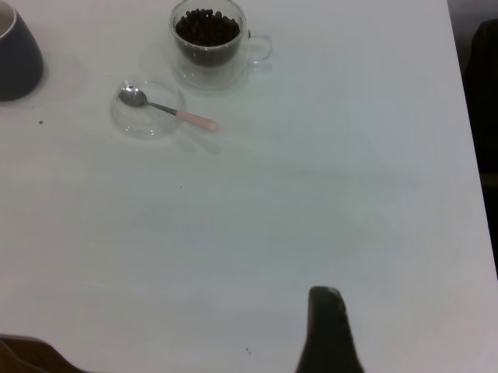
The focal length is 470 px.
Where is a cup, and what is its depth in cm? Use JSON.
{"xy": [206, 67], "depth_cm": 56.6}
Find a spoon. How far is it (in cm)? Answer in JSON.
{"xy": [132, 96], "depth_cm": 57.5}
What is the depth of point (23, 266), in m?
0.470
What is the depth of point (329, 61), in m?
0.623
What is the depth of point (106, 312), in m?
0.453
